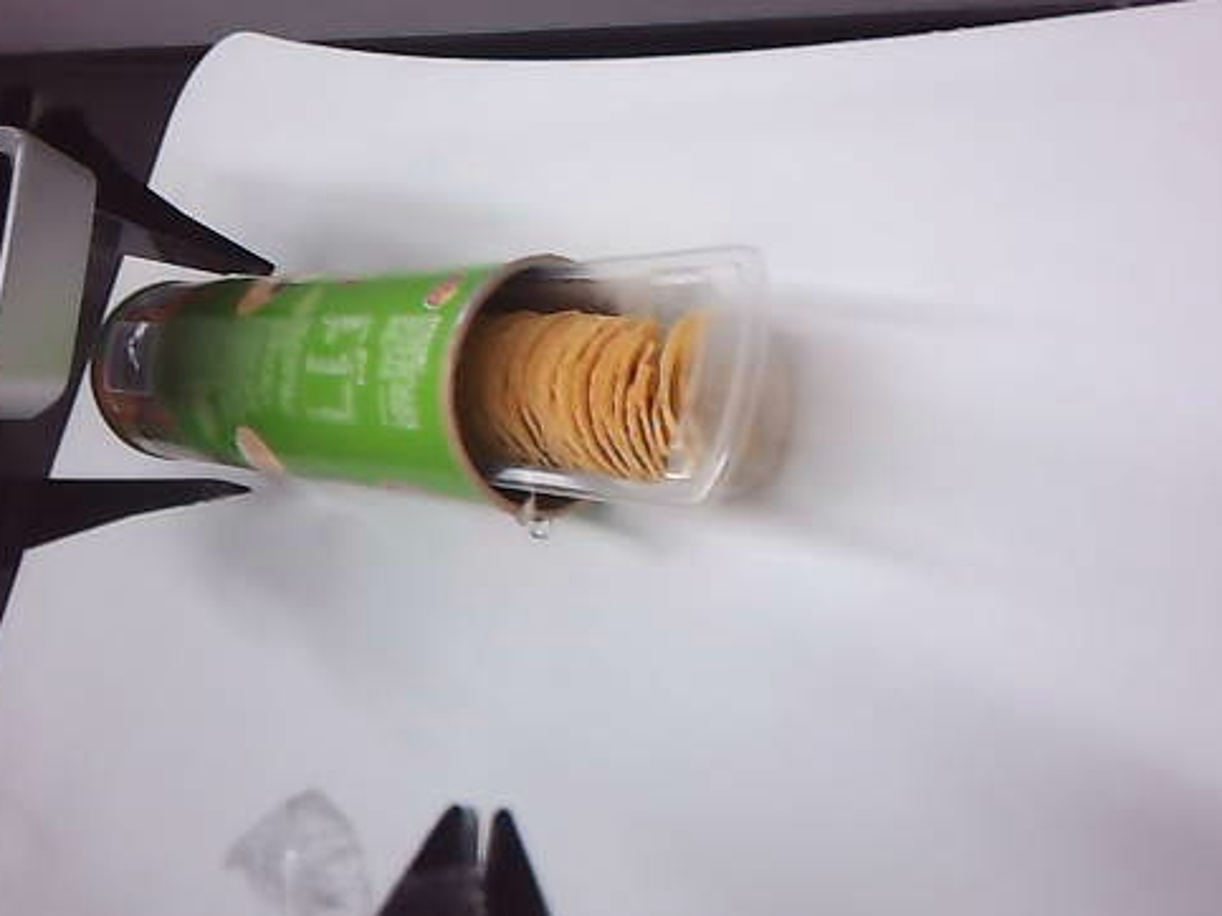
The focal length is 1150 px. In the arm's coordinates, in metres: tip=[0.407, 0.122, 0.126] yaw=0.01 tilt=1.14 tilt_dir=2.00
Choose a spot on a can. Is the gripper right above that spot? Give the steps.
Can: pixel (307, 385)
Going straight down, the gripper lands at: (1167, 887)
Offset right in the picture ≈ -0.186 m
Offset up in the picture ≈ 0.127 m
Picture right, in the arm's axes = (cos(yaw), sin(yaw)) = (cos(0.01), sin(0.01)) = (1.000, 0.010)
Picture up, in the arm's axes = (-sin(yaw), cos(yaw)) = (-0.010, 1.000)
Move = offset right * picture right + offset up * picture up = -0.186 * (1.000, 0.010) + 0.127 * (-0.010, 1.000) = (-0.187, 0.125) m
New position = tip + move = (0.407, 0.122) + (-0.187, 0.125) = (0.220, 0.247) m
Length of the move = sqrt((-0.187)^2 + 0.125^2) = 0.225 m
Lined up (within 0.02 m)? 0.225 >= 0.02, so no
